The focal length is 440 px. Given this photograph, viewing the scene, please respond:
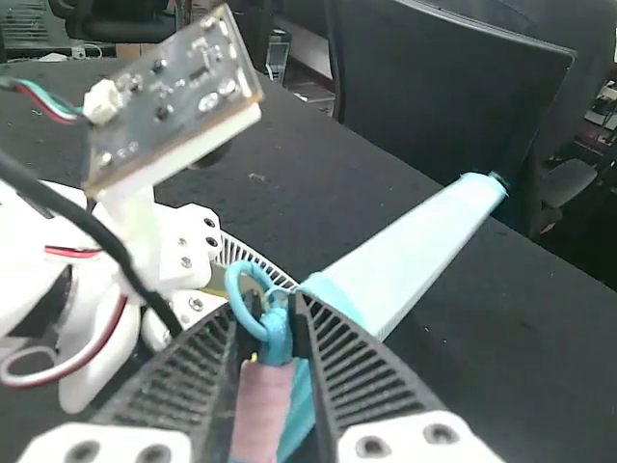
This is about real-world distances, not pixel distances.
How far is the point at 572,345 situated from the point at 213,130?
13.92 inches

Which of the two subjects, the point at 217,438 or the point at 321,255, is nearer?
the point at 217,438

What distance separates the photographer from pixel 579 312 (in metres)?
0.36

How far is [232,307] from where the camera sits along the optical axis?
0.12 metres

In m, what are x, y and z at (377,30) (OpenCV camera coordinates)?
(0.102, -0.268, 0.604)

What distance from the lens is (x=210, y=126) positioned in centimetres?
7.4

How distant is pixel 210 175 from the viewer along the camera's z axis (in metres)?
0.41

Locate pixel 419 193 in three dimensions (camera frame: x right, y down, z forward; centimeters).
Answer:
(12.1, -3.3, 45.1)

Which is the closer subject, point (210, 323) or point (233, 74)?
point (233, 74)

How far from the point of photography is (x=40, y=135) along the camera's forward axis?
0.41 metres

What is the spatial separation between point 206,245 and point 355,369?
98 millimetres

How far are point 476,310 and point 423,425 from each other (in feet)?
0.95

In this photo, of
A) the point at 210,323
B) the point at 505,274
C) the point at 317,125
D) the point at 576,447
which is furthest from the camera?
the point at 317,125

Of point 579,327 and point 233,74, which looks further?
point 579,327

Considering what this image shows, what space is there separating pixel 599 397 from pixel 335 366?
29.6cm

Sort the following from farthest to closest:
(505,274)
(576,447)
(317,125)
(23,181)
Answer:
(317,125) > (505,274) > (576,447) > (23,181)

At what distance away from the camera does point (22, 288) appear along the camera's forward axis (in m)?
0.11

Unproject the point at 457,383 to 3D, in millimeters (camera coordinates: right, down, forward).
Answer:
(101, 103, 287)

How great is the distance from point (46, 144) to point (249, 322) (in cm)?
37.0

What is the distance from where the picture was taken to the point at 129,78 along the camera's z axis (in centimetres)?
9.3

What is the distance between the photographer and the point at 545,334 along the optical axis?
0.34 meters

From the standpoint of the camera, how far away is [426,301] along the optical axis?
1.106 feet

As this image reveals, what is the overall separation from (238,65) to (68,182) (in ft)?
1.11
